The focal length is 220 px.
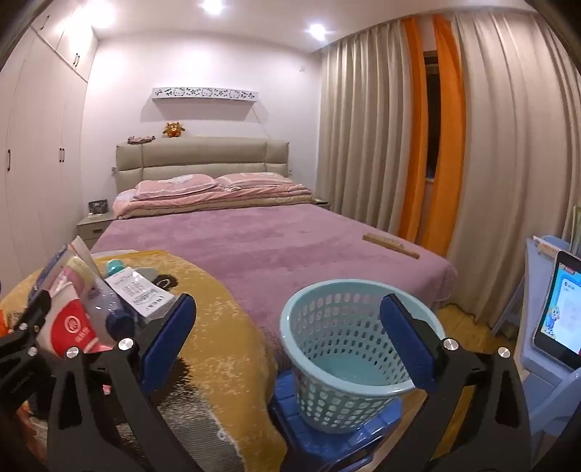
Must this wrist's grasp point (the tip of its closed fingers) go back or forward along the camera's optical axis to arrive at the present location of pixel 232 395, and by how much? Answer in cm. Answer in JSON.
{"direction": "forward", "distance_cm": 4.2}

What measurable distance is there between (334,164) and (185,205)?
5.564 feet

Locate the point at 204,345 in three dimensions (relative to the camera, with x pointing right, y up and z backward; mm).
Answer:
(-102, -130, -228)

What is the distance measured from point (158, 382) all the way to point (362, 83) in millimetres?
2459

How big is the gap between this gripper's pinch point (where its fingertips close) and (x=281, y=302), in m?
0.502

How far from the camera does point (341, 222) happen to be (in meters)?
1.348

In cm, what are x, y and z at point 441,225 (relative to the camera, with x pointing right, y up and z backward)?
(114.3, 7.9, -141.7)

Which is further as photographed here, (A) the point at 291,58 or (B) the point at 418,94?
(A) the point at 291,58

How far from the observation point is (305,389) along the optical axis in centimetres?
25.4

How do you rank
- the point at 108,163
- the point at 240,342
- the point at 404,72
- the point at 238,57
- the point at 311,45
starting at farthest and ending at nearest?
the point at 311,45
the point at 238,57
the point at 108,163
the point at 404,72
the point at 240,342

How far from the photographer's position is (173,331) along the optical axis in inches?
3.22

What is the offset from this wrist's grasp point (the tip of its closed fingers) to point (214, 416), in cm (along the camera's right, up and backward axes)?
(-7.1, -12.9, -1.6)

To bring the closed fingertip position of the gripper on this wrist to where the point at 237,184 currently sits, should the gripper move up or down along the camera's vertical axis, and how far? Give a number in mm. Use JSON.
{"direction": "up", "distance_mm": 438}

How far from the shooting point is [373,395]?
18.4 cm

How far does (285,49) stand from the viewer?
2.075m

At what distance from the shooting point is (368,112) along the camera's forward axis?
1.796m

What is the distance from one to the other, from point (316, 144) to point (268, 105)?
788 mm

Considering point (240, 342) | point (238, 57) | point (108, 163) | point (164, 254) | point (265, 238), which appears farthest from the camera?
point (238, 57)

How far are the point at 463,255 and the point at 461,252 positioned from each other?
0.088ft

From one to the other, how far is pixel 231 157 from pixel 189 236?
131.9cm

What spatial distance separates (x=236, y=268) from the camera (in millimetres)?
787

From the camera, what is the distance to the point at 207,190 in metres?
1.591

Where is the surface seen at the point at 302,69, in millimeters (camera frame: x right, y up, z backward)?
(153, 2108, -2270)

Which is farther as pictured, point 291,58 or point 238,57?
point 291,58

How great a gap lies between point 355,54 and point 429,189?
1597mm

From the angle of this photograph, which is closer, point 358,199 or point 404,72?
point 404,72

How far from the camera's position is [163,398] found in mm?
152
